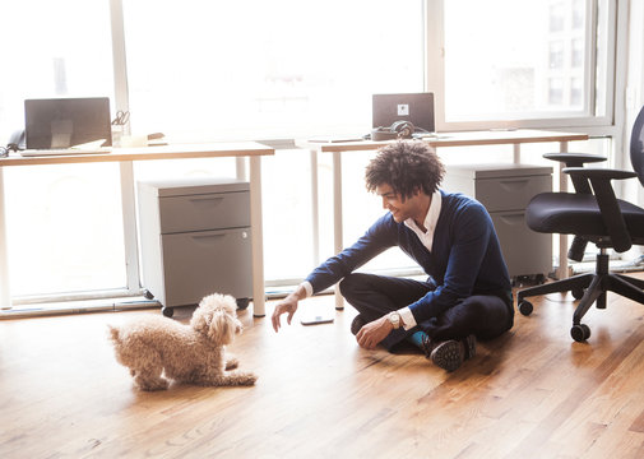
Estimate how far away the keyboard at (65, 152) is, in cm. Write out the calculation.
Endpoints: (20, 153), (111, 150)
Actual span ≈ 38.5 cm
Span in the image = √((111 - 20)² + (153 - 150)²) = 91 px
Focal length ≈ 790 px
Depth = focal length · actual span / span in the image = 790 · 38.5 / 91 = 334.2 cm
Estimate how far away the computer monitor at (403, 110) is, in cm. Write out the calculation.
Endpoints: (371, 113), (434, 113)
Actual span ≈ 31.4 cm
Span in the image = 434 - 371 = 63 px
Depth = focal length · actual span / span in the image = 790 · 31.4 / 63 = 393.7 cm
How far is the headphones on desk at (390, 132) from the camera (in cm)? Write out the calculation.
Endpoints: (370, 133), (414, 129)
Actual span ≈ 21.0 cm
Span in the image = √((414 - 370)² + (133 - 129)²) = 44 px
Depth = focal length · actual span / span in the image = 790 · 21.0 / 44 = 377.0 cm
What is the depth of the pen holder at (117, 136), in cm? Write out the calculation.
Endpoints: (116, 125), (117, 147)
Actual span ≈ 10.2 cm
Span in the image = √((117 - 116)² + (147 - 125)²) = 22 px
Depth = focal length · actual span / span in the image = 790 · 10.2 / 22 = 366.3 cm
